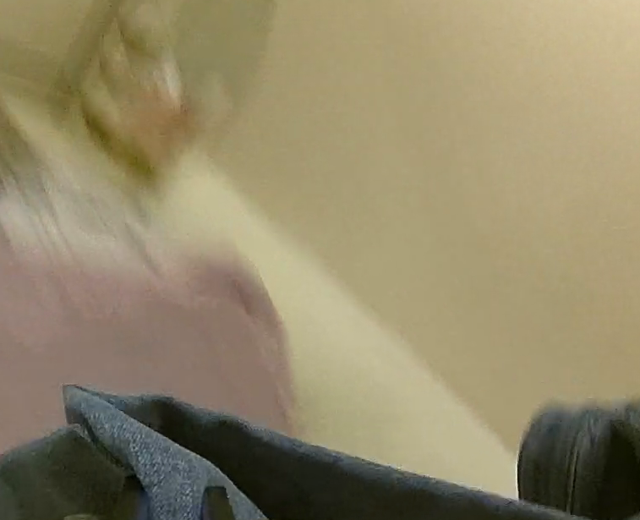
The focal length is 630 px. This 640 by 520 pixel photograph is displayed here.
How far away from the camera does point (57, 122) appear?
69.83 inches

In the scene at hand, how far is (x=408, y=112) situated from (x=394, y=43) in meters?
0.17

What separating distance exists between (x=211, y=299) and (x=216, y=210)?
1.247 ft

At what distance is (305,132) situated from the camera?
1.26m

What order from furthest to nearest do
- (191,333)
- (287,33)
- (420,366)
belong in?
(287,33), (420,366), (191,333)

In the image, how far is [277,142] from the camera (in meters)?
1.29

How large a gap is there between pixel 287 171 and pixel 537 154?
19.90 inches

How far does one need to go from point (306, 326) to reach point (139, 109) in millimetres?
874

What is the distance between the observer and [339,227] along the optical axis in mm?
1140

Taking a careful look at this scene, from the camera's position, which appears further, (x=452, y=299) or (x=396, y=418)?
(x=452, y=299)

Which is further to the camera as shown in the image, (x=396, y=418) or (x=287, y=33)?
(x=287, y=33)

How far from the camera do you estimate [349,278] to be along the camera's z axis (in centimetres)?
109.2

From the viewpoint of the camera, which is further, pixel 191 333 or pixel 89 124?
pixel 89 124

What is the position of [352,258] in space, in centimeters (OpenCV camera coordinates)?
(5.6, -0.2, 110.2)

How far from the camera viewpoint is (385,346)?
0.96m

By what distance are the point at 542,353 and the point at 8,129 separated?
1.34 metres

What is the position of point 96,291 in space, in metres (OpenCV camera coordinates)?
(-0.257, 0.035, 0.705)

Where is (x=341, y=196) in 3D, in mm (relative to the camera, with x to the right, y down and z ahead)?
(42, -113, 1154)

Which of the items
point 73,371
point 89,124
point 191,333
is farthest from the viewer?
point 89,124

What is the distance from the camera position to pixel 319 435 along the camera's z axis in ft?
2.80

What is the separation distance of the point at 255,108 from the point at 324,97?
0.617 ft

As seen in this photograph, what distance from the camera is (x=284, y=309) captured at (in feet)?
3.23

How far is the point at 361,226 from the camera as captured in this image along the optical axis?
3.646 feet
